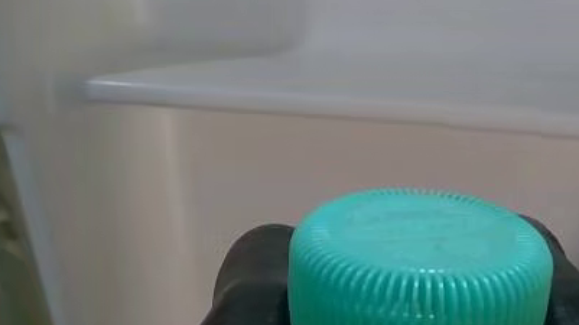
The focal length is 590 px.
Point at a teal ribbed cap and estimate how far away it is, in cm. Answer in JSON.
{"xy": [419, 288], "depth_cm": 5.9}
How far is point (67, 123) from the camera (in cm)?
23.1
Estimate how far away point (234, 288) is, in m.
0.073
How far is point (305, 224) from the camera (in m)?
0.072
